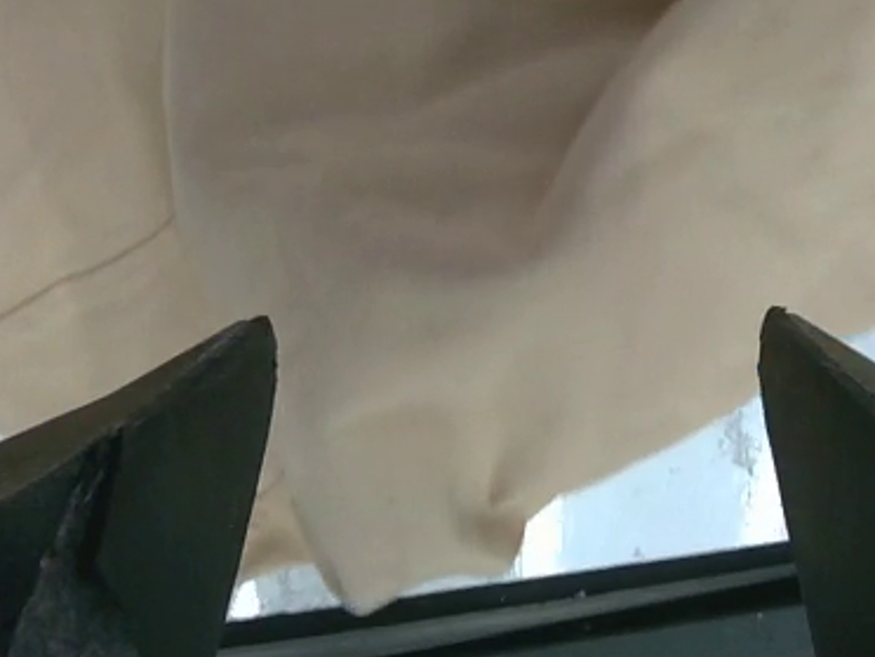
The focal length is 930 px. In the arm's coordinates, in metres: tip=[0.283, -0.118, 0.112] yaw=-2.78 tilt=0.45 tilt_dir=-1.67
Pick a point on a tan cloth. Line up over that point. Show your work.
Tan cloth: at (549, 85)
Spot straight below the gripper: (430, 113)
Offset right in the image ≈ 0.024 m
Offset up in the image ≈ 0.016 m
Image right, in the arm's axes = (cos(yaw), sin(yaw)) = (cos(-2.78), sin(-2.78)) = (-0.935, -0.354)
Image up, in the arm's axes = (-sin(yaw), cos(yaw)) = (0.354, -0.935)
Move = offset right × image right + offset up × image up = 0.024 × (-0.935, -0.354) + 0.016 × (0.354, -0.935) = (-0.017, -0.023) m
New position = tip + move = (0.283, -0.118) + (-0.017, -0.023) = (0.266, -0.141) m
Length of the move = √((-0.017)² + (-0.023)²) = 0.029 m
Already lined up (within 0.02 m)? 0.029 ≥ 0.02, so no
